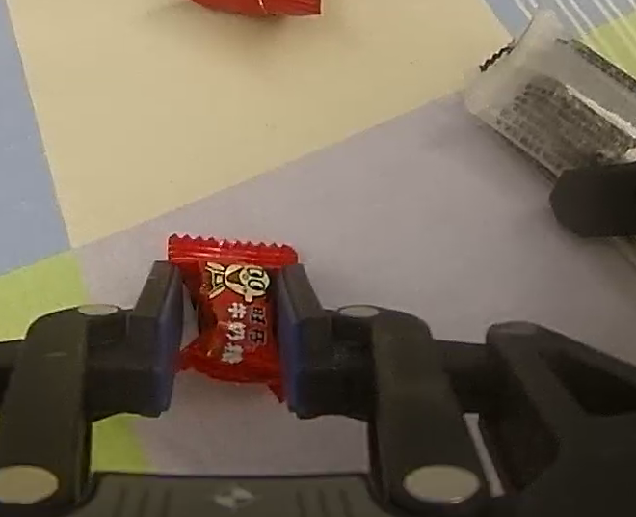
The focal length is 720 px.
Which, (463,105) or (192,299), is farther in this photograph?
(463,105)

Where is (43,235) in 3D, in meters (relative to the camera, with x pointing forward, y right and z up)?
(0.179, -0.071, 0.004)

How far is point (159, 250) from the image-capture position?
0.593 ft

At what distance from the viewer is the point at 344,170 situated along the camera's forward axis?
19.4cm

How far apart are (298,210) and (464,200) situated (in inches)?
1.80

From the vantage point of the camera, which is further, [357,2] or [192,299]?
[357,2]

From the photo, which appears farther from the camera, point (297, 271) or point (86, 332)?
point (297, 271)

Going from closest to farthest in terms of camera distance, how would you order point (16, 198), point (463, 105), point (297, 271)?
point (297, 271), point (16, 198), point (463, 105)

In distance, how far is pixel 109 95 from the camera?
196 mm

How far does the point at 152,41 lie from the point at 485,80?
9.9 cm

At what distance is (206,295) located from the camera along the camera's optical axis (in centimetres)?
15.6

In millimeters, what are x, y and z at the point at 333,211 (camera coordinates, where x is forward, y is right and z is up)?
(189, 4, 12)

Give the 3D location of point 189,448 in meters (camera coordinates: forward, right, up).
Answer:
(0.164, -0.029, -0.045)

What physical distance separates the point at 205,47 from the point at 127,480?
16.4cm

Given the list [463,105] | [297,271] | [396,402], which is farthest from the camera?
[463,105]

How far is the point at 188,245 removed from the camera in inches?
6.40

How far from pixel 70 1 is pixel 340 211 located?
4.31 inches

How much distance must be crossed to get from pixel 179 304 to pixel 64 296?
0.045 meters

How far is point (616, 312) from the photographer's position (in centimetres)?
18.5

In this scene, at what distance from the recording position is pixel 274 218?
18.7 cm

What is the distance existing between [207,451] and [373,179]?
0.084m

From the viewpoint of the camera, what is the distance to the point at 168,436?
16.4 centimetres

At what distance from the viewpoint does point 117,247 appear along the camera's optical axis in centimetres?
18.0
